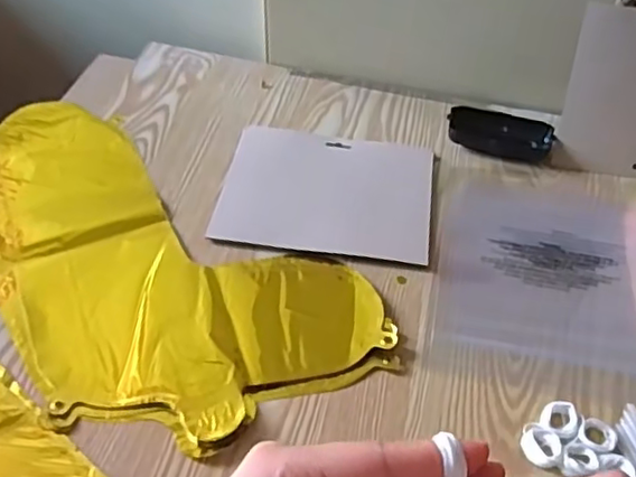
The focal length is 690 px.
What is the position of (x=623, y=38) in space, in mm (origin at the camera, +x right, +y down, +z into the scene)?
(300, -197, 653)

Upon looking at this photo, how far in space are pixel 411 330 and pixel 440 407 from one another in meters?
0.072

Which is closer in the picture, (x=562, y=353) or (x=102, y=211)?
(x=562, y=353)

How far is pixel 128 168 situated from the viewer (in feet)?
2.206

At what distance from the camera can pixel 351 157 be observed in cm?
70.4

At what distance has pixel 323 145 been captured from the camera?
715mm

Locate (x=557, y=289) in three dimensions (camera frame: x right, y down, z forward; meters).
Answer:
(0.207, 0.044, 0.580)

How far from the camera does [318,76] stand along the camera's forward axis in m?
0.821

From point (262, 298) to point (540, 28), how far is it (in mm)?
429

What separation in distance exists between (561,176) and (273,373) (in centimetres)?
38.5

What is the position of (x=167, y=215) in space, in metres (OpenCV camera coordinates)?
(-0.134, -0.020, 0.629)

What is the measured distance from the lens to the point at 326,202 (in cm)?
65.6

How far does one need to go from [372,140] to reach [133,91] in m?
0.269

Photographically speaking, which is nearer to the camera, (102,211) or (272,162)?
(102,211)

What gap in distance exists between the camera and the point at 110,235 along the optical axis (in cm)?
61.0

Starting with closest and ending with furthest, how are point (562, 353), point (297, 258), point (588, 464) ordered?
point (588, 464) < point (562, 353) < point (297, 258)

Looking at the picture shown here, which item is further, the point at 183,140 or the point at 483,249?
the point at 183,140

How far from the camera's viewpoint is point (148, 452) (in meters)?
0.462

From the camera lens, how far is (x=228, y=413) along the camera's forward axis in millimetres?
476

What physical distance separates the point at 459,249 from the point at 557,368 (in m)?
0.142

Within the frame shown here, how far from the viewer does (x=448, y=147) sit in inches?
28.60

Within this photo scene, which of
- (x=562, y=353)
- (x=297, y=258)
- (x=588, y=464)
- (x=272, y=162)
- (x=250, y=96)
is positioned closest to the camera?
(x=588, y=464)

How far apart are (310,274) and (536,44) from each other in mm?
377
